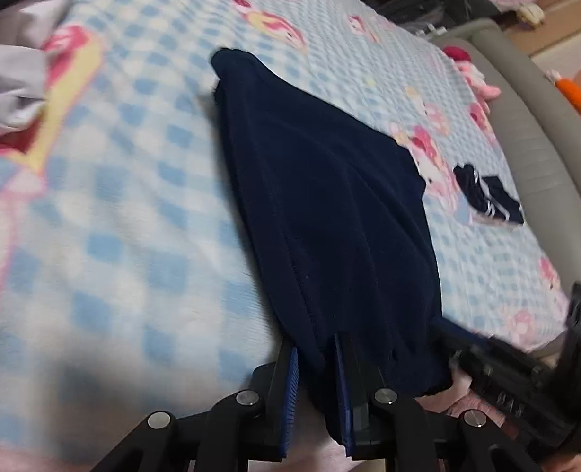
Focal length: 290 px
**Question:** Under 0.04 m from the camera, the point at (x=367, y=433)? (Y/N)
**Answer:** N.

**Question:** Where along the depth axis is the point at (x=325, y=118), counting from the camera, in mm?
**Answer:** About 198 mm.

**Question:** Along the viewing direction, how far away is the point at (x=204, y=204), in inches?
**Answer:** That's 5.3 in.

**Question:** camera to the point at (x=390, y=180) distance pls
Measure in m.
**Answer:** Approximately 0.219 m.

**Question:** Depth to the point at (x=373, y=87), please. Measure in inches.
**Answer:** The camera is 16.4 in from the point at (x=373, y=87).

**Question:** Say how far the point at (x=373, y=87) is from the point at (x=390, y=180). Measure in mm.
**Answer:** 284 mm or so.

